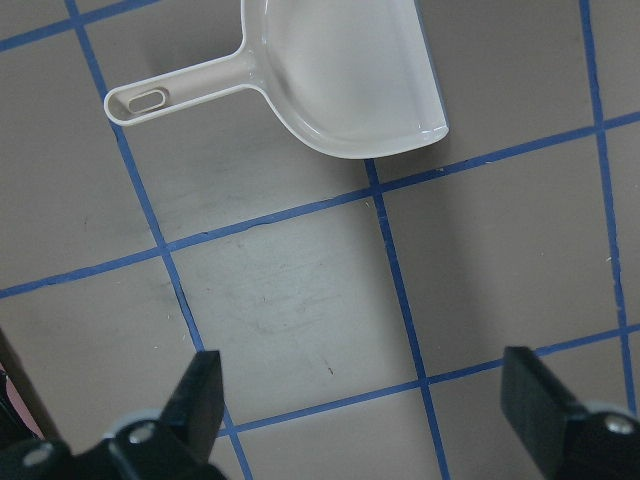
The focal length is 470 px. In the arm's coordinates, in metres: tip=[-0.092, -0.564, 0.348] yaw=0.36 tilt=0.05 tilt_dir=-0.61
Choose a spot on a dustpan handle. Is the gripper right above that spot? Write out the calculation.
Dustpan handle: at (138, 102)
Spot straight below the gripper: (337, 196)
Gap right in the picture ≈ -0.165 m
Gap up in the picture ≈ 0.095 m
Picture right, in the arm's axes = (cos(yaw), sin(yaw)) = (cos(0.36), sin(0.36)) = (0.936, 0.352)
Picture up, in the arm's axes = (-sin(yaw), cos(yaw)) = (-0.352, 0.936)
Move = gap right × picture right + gap up × picture up = -0.165 × (0.936, 0.352) + 0.095 × (-0.352, 0.936) = (-0.188, 0.031) m
Goal = tip + move = (-0.092, -0.564) + (-0.188, 0.031) = (-0.280, -0.533) m
Length of the move = √((-0.188)² + 0.031²) = 0.191 m
Lined up (within 0.02 m)? 0.191 ≥ 0.02, so no
